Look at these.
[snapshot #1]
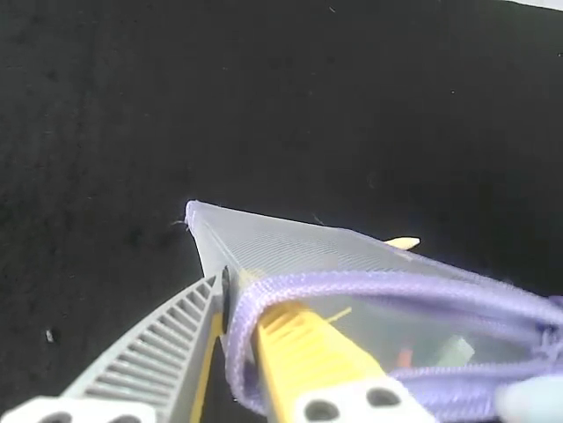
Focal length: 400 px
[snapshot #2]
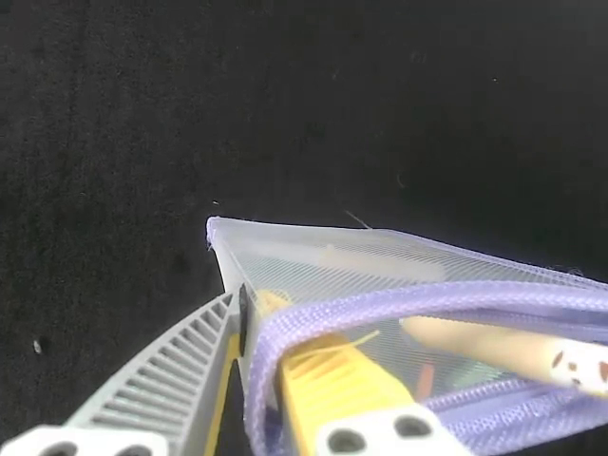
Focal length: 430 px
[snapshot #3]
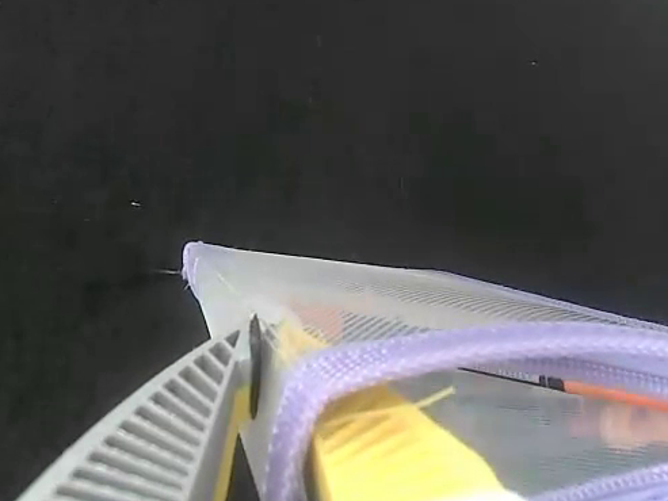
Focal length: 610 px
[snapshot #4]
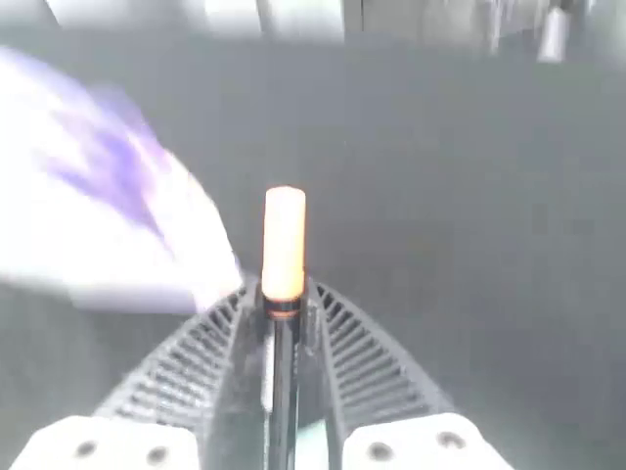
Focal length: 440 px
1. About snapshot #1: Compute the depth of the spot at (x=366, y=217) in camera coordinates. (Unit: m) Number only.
0.341
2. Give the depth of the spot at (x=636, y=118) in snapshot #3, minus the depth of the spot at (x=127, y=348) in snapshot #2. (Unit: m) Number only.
0.092
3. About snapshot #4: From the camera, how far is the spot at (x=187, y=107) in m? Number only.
0.362
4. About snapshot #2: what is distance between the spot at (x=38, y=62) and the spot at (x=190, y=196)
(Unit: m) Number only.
0.162
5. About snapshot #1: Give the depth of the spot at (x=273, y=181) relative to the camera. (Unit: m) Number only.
0.345
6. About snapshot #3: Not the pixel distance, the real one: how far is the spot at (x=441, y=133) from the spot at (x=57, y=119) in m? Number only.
0.210
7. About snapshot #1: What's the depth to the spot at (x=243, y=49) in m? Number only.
0.380
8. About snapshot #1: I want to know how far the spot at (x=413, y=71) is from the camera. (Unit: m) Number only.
0.384
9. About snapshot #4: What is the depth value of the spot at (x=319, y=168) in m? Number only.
0.328
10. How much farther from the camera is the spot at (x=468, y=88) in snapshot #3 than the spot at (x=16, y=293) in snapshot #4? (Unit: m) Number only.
0.070
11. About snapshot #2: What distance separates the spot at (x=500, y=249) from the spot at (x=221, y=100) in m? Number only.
0.246
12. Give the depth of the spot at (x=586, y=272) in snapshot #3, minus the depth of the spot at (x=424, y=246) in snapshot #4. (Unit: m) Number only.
0.050
